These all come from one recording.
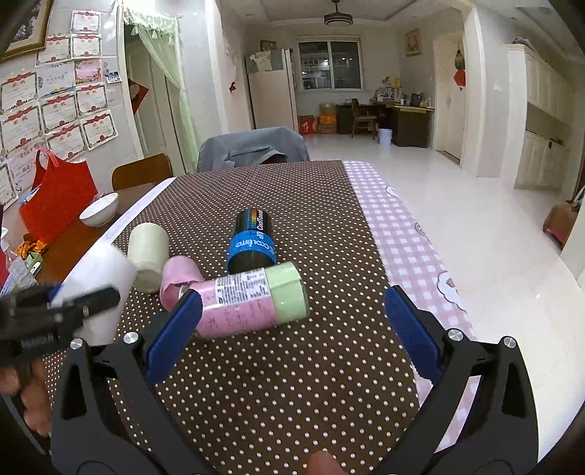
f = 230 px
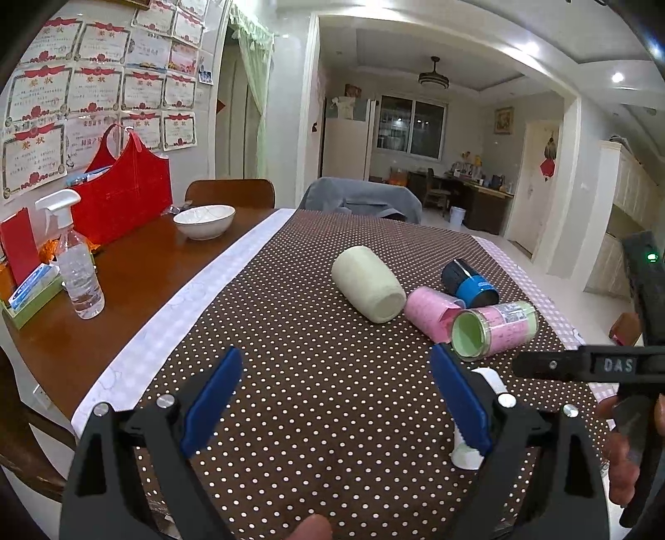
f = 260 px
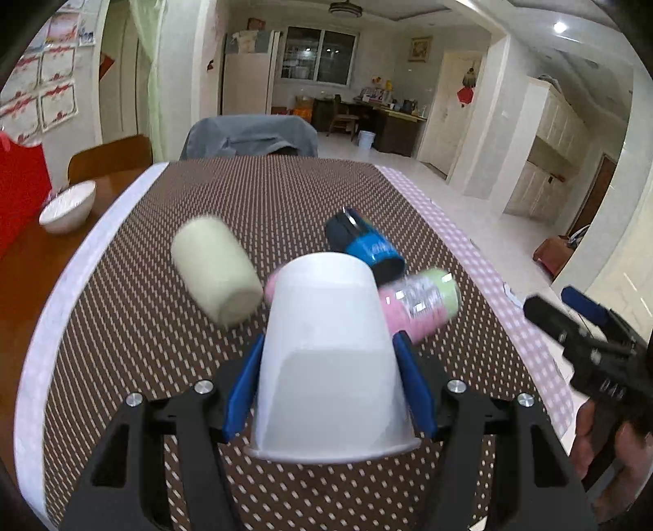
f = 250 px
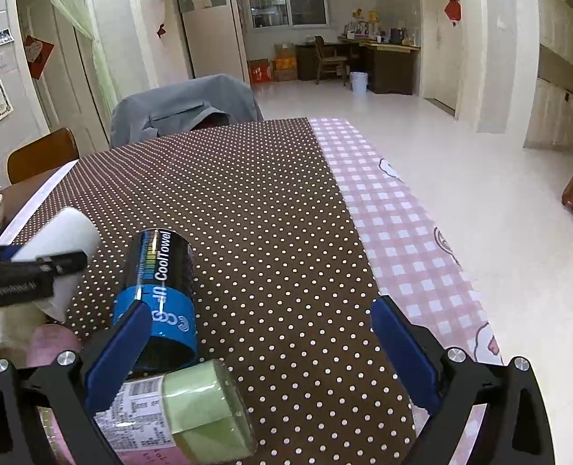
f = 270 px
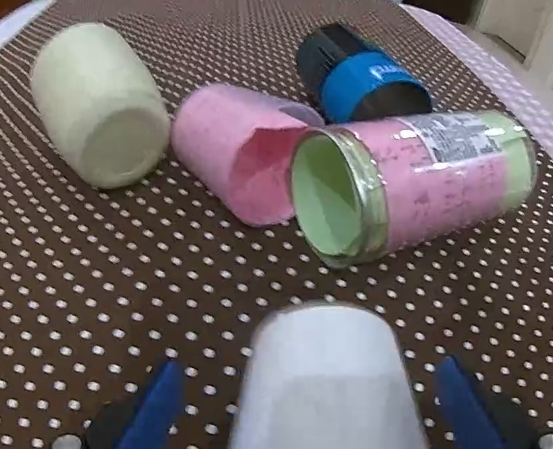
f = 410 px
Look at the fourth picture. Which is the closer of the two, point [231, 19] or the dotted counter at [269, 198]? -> The dotted counter at [269, 198]
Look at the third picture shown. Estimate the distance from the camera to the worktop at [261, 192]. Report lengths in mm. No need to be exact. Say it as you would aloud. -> Four hundred seventy-three millimetres
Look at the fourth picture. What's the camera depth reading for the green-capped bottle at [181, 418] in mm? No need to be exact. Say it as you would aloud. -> One hundred six millimetres
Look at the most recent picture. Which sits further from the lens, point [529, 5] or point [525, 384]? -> Point [529, 5]
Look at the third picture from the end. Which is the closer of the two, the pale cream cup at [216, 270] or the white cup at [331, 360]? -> The white cup
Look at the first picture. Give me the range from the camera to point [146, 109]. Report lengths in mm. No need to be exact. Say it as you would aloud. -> One thousand seven hundred ninety-seven millimetres
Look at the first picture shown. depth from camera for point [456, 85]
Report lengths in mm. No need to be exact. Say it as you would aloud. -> Two thousand three hundred forty-one millimetres
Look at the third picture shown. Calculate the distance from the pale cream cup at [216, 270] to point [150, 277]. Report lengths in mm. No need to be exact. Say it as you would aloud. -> One hundred forty-five millimetres
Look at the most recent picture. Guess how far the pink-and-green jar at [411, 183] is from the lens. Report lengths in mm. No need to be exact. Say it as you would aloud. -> One hundred seventy-one millimetres
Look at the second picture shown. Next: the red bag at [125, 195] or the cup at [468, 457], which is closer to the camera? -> The cup
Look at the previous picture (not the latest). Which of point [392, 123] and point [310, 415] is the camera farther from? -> Point [392, 123]
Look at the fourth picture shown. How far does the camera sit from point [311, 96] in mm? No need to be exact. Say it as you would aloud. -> Three thousand one hundred ninety-one millimetres
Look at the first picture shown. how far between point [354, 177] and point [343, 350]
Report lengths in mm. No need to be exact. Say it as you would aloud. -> Four hundred seventy-four millimetres
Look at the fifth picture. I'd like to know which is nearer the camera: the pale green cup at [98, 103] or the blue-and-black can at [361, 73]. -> The pale green cup
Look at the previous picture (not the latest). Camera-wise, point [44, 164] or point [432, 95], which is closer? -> Point [44, 164]
